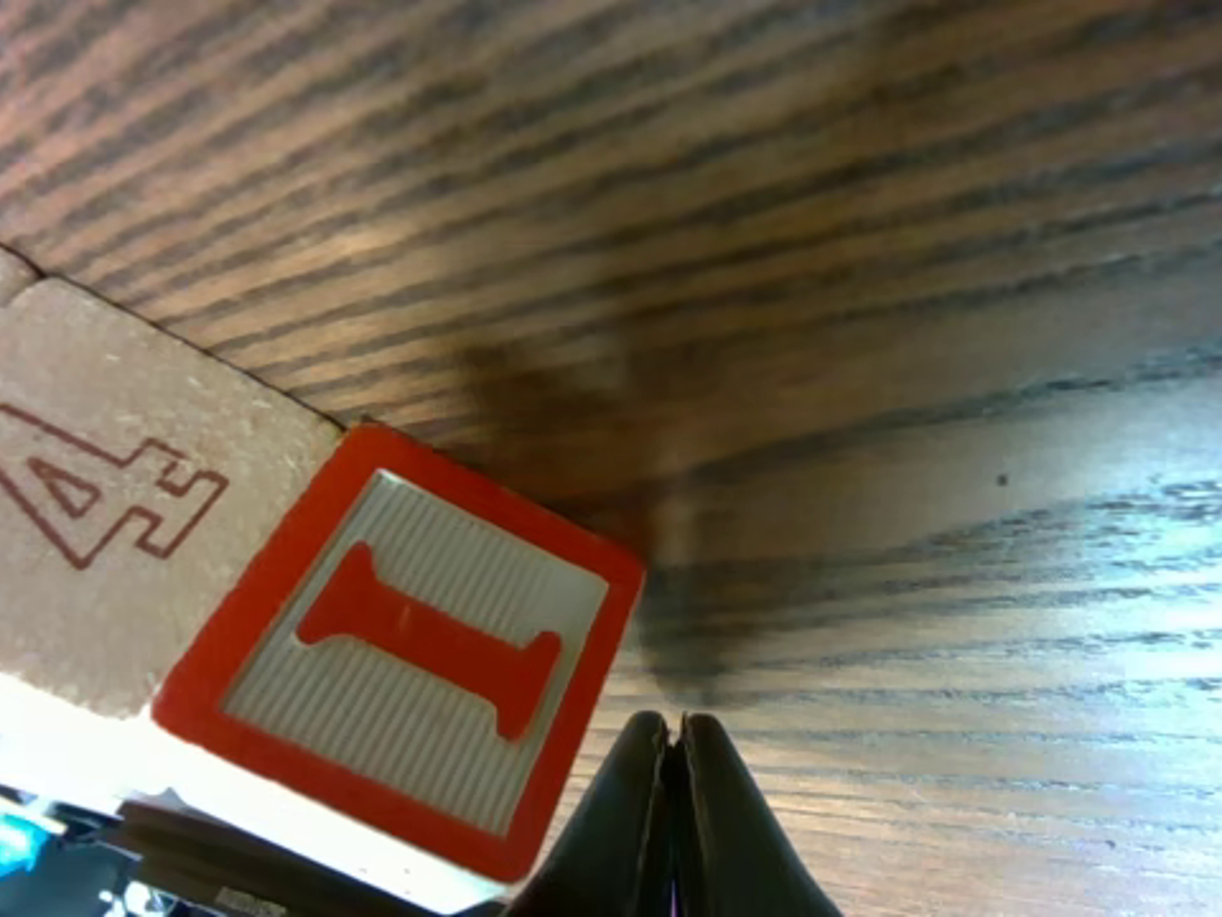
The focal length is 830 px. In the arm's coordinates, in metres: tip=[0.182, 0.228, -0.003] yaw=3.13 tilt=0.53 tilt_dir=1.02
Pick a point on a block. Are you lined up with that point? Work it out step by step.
Block: pixel (92, 467)
Going straight down, the gripper lands at: (686, 699)
Error right in the image ≈ -0.047 m
Error up in the image ≈ 0.043 m
Image right, in the arm's axes = (cos(yaw), sin(yaw)) = (cos(3.13), sin(3.13)) = (-1.000, 0.012)
Image up, in the arm's axes = (-sin(yaw), cos(yaw)) = (-0.012, -1.000)
Move = error right × image right + error up × image up = -0.047 × (-1.000, 0.012) + 0.043 × (-0.012, -1.000) = (0.046, -0.044) m
New position = tip + move = (0.182, 0.228) + (0.046, -0.044) = (0.228, 0.184) m
Distance to move = √(0.046² + (-0.044)²) = 0.064 m
Lined up (within 0.02 m)? 0.064 ≥ 0.02, so no
